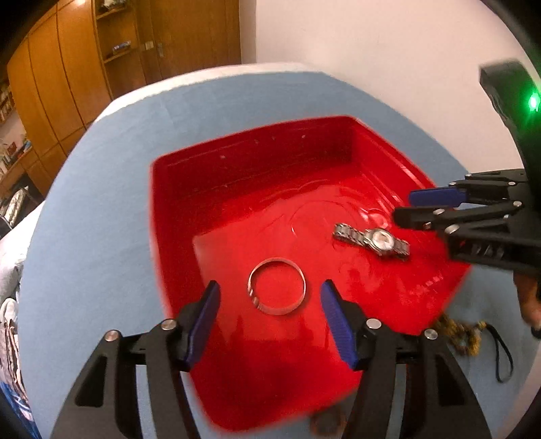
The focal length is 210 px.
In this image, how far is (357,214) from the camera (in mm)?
219

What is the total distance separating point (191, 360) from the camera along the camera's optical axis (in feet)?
0.201

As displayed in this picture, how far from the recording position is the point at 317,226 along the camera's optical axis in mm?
210

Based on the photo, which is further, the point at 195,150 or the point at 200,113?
the point at 200,113

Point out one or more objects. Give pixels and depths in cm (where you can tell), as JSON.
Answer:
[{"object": "silver bangle", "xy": [277, 290]}, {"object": "table", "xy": [101, 203], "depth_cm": 23.2}, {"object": "black cord", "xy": [500, 355]}, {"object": "silver watch", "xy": [372, 238], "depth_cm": 18.7}, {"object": "red tray", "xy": [176, 216], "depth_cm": 20.3}, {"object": "gold bead chain", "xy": [460, 334]}]

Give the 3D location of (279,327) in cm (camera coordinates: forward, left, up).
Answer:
(15.3, -0.8, -7.8)

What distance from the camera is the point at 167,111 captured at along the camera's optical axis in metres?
0.409

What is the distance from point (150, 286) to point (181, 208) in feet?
0.300

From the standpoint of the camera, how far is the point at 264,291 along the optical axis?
0.556ft

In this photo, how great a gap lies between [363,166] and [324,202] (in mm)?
88

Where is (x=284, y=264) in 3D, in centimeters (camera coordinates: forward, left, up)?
(18.4, -1.3, -3.2)

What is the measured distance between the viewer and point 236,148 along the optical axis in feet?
0.672

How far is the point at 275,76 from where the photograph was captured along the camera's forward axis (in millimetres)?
583

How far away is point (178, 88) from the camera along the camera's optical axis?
53.8 centimetres

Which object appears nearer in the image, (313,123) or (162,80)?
(313,123)

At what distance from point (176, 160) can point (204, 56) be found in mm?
2370

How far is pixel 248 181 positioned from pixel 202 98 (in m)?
0.386

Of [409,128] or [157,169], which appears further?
[409,128]
